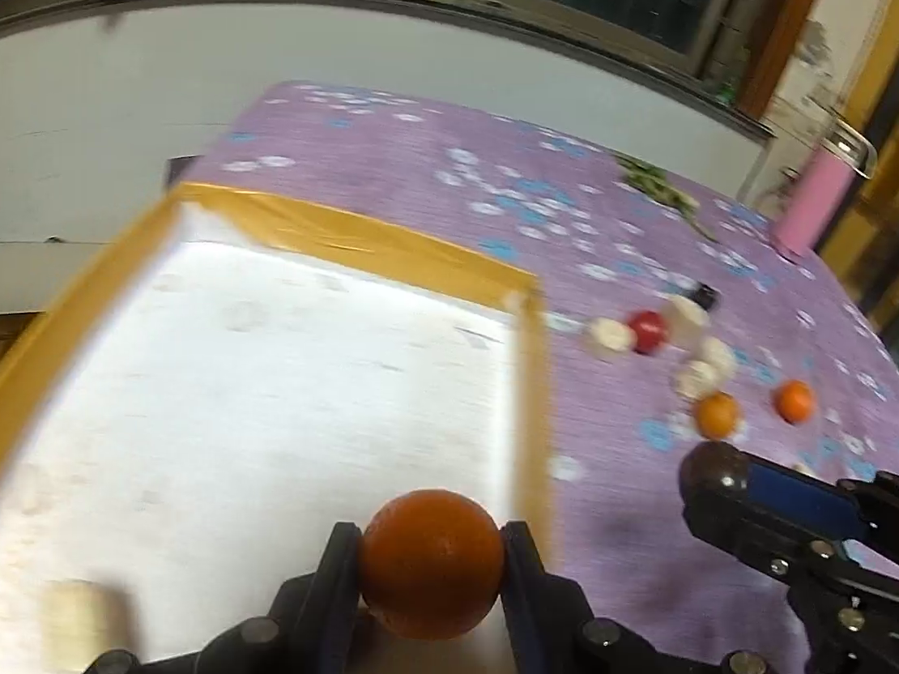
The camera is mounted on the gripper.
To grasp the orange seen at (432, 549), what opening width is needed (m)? 0.034 m
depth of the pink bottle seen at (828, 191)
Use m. 0.483 m
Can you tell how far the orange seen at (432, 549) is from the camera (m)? 0.107 m
